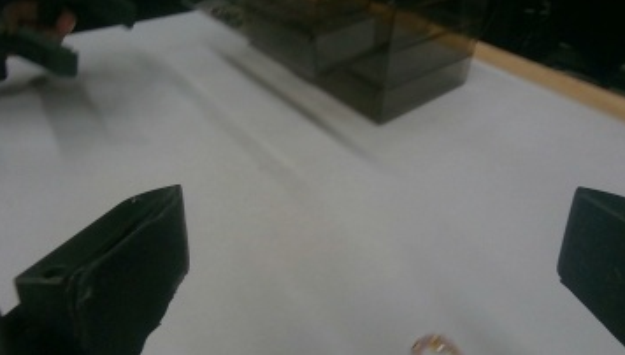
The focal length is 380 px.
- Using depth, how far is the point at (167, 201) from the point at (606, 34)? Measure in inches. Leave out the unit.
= 72.4
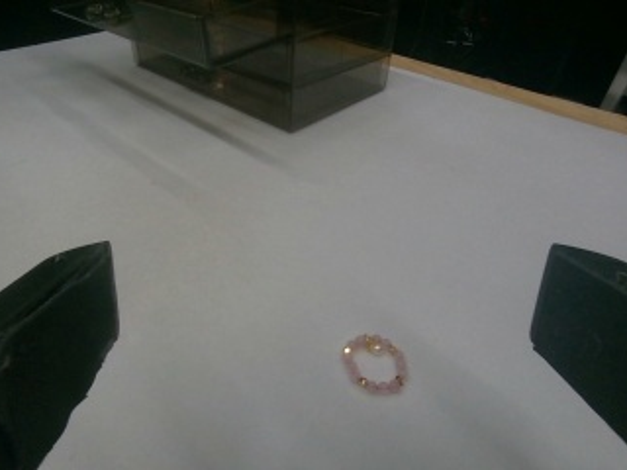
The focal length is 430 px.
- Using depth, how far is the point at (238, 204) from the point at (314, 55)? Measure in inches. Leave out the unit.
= 5.3
